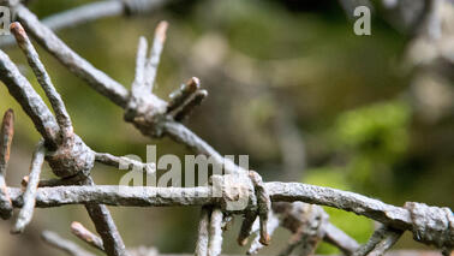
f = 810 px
Prompt: Tell me the distance from the viewpoint to the barb at (43, 81). Use cm.
Response: 16.2 cm

Prompt: Tell me the distance from the viewpoint to pixel (398, 215). Use cm.
Response: 18.1 cm

Prompt: Tell me the distance from the viewpoint to pixel (288, 192). Use cm.
Response: 17.3 cm

Prompt: Tell me the distance from the viewpoint to pixel (81, 171). Use cm.
Response: 17.1 cm

Prompt: Tell me the distance from the viewpoint to pixel (248, 185). Use cm.
Response: 16.9 cm

Prompt: How far is pixel (288, 192) to the barb at (43, 81), in cm?
Response: 5.6 cm

Prompt: How far apart are pixel (248, 185) and pixel (398, 215) in real space, point to point, in cm?
Response: 3.7 cm

